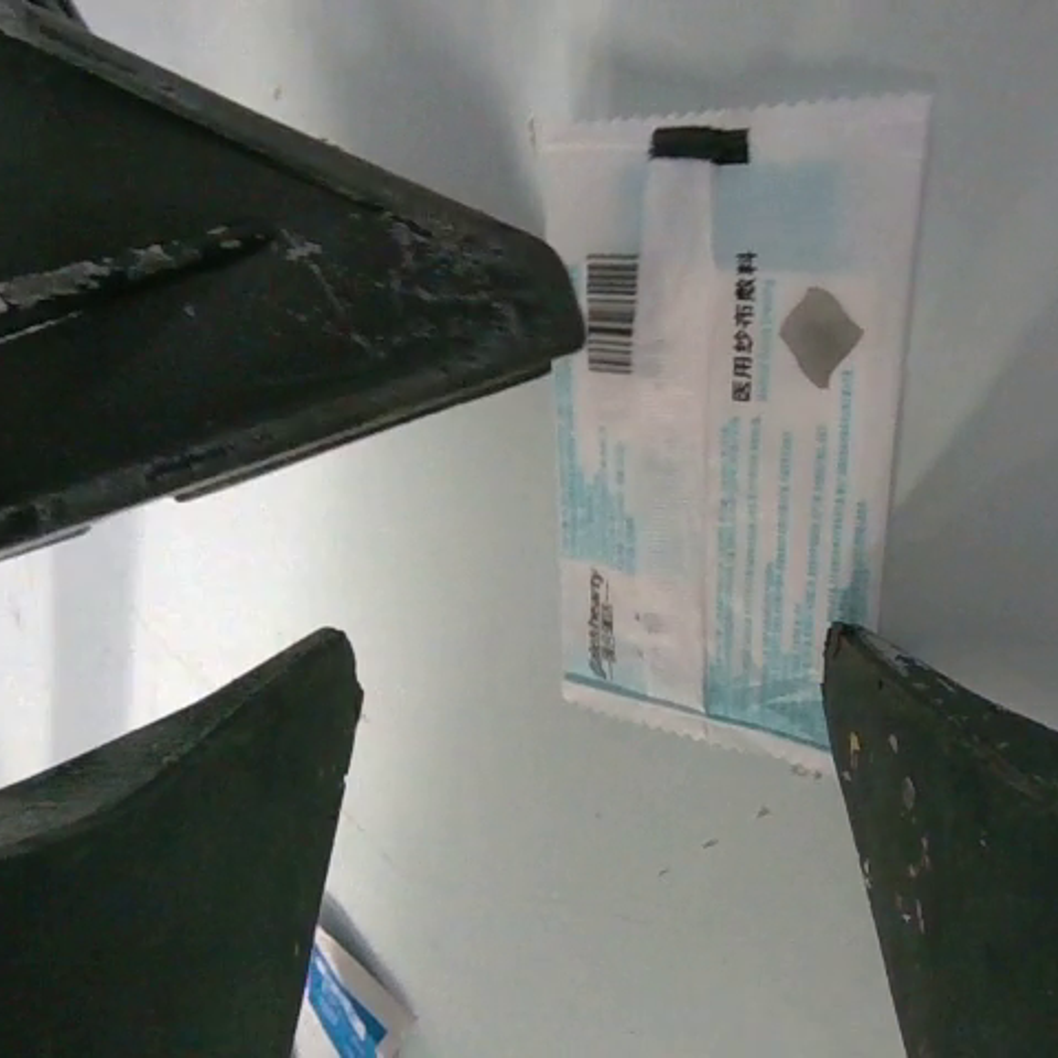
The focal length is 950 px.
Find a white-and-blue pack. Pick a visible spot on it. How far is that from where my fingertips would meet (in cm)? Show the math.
Where the fingertips would meet: pixel (590, 642), depth ≈ 14.9 cm
White-and-blue pack: pixel (732, 214), depth ≈ 14.2 cm
Ahead = object depth - fingertip depth = 14.2 - 14.9 = -0.7 cm
Right of the fingertips ≈ 2.1 cm
Down from the fingertips ≈ -6.5 cm
Distance = √(ahead² + right² + down²) = √((-0.7)² + 2.1² + (-6.5)²) = 6.9 cm
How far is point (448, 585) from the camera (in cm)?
20.3
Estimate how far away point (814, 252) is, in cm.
13.5
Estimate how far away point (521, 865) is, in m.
0.210
